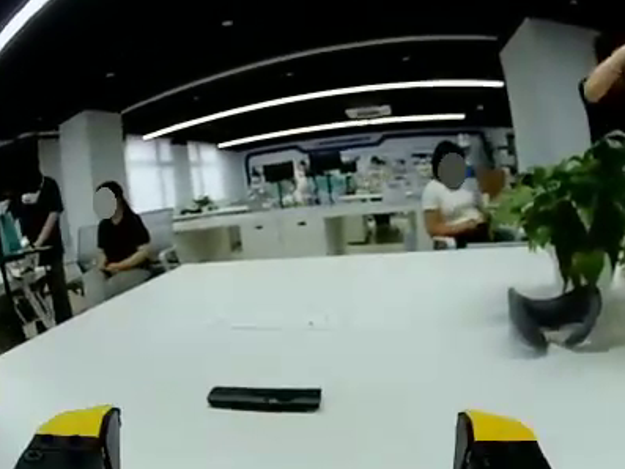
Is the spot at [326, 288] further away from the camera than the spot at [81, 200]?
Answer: nope
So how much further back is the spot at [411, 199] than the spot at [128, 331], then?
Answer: 2.22 metres
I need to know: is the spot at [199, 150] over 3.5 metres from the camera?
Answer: yep
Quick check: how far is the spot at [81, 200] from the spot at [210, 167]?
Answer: 1.93 metres
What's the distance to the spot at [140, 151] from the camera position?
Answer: 4.01 metres
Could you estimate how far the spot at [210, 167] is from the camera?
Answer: 4.58 metres
